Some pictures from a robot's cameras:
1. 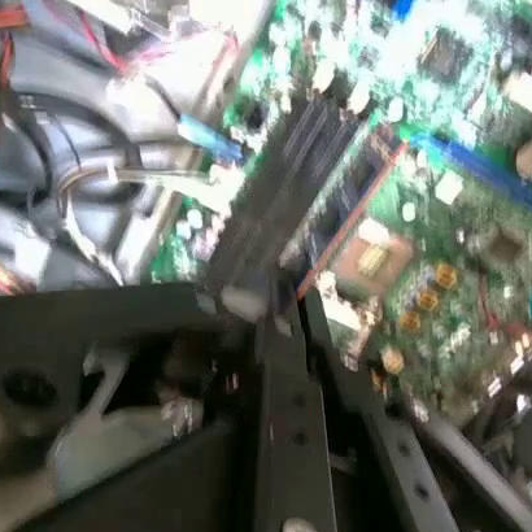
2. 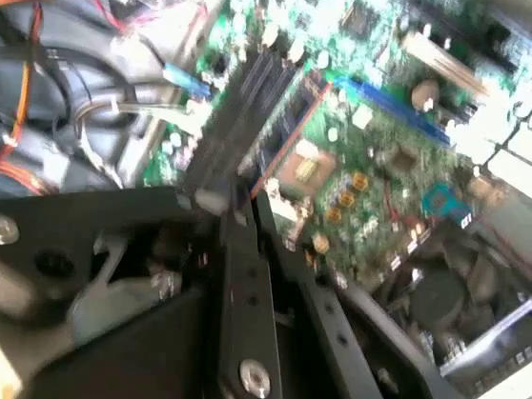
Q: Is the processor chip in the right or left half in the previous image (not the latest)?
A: right
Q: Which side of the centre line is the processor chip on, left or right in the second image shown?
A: right
